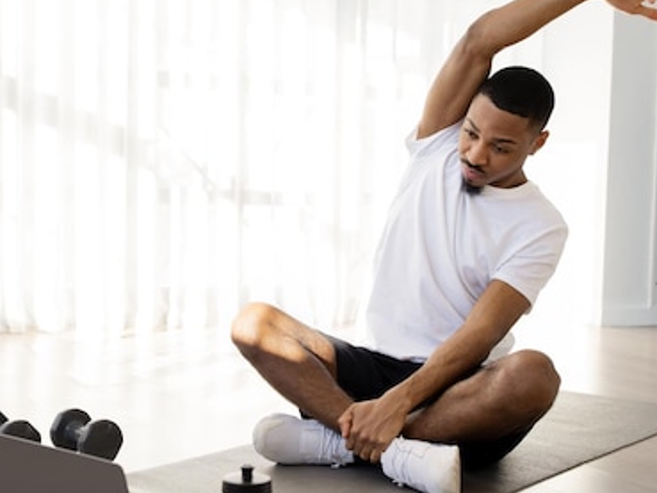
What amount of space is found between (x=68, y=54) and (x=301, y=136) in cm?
101

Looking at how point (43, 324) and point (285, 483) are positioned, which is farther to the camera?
point (43, 324)

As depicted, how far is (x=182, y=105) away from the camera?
4234 mm

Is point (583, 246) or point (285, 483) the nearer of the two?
point (285, 483)

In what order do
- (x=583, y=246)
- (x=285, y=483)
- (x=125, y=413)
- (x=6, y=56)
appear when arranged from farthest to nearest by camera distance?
(x=583, y=246) → (x=6, y=56) → (x=125, y=413) → (x=285, y=483)

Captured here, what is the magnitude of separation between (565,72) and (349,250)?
50.7 inches

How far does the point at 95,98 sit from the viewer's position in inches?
159

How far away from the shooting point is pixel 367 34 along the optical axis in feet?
15.3

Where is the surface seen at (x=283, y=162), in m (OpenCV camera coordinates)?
(-0.18, -0.34, 4.48)

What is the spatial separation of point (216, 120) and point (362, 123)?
2.15ft

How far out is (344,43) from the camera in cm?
458

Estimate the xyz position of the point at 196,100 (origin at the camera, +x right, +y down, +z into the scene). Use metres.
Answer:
(-0.51, -0.56, 4.26)

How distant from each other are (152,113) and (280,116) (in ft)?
1.84

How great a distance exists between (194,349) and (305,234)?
3.13 feet

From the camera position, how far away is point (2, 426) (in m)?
1.92

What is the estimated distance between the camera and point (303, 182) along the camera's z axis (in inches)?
177

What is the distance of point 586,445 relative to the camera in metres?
2.43

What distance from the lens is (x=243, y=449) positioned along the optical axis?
229 centimetres

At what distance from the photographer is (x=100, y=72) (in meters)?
4.05

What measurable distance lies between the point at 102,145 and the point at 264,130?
685 mm

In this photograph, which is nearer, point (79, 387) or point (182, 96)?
point (79, 387)

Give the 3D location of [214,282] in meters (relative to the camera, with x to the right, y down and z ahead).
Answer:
(-0.44, 0.14, 4.31)

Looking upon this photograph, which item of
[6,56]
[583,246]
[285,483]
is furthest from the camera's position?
[583,246]
